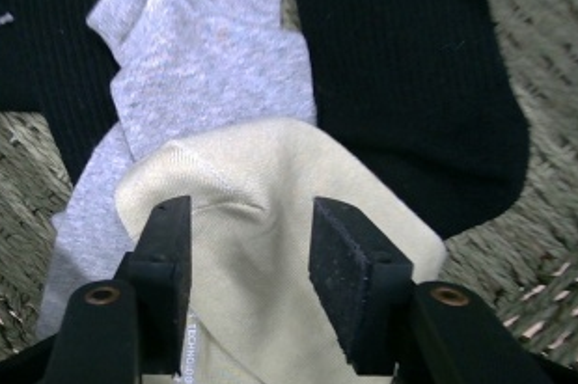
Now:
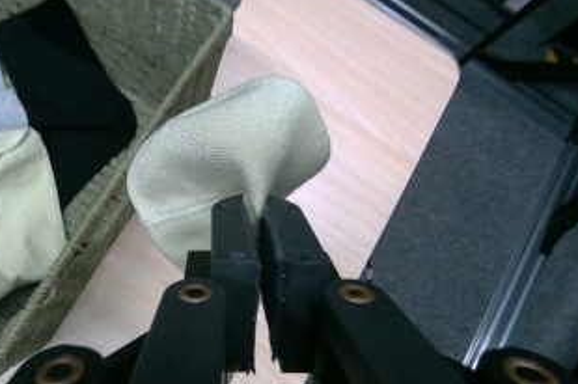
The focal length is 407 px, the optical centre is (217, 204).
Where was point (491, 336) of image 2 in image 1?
out of view
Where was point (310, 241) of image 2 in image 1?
on the gripper
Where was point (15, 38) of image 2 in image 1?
out of view
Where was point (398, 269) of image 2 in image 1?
hidden
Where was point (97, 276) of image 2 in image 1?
out of view
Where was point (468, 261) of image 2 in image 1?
out of view
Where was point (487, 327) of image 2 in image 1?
out of view
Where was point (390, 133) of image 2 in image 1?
out of view
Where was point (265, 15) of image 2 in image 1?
out of view
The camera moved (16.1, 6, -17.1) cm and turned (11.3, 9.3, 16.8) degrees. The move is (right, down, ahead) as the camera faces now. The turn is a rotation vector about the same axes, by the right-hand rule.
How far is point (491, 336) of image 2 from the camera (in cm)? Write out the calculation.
Same point in image 1: out of view, so can't triangulate
Estimated depth ≈ 100.8 cm
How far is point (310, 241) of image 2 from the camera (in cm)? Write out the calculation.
Same point in image 1: it moves with the camera, so can't triangulate
Estimated depth ≈ 8.7 cm
